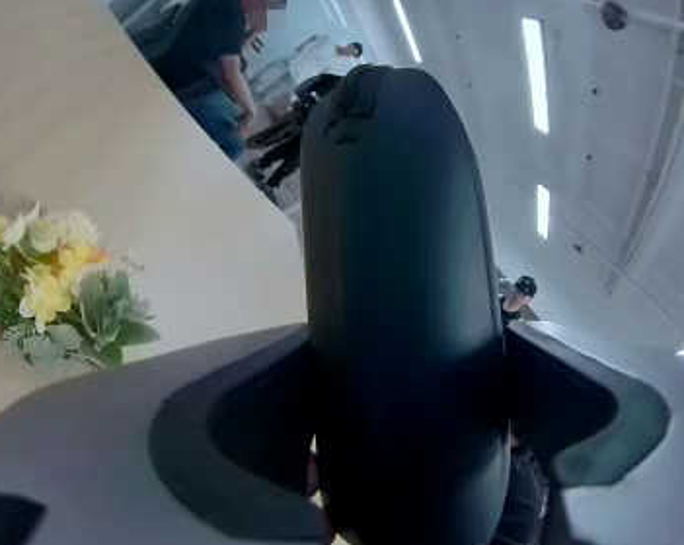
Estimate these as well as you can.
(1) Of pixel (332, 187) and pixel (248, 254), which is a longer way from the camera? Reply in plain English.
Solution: Ranking pixel (332, 187) and pixel (248, 254) by depth, the farther comes out as pixel (248, 254).
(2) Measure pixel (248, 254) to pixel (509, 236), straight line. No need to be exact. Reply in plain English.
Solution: The estimated distance from pixel (509, 236) to pixel (248, 254) is 5093 mm.
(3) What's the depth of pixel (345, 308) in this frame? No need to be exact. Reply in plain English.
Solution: The z-distance from the camera to pixel (345, 308) is 94 mm.
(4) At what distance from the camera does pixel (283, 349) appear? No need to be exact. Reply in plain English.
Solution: The depth of pixel (283, 349) is 100 mm.
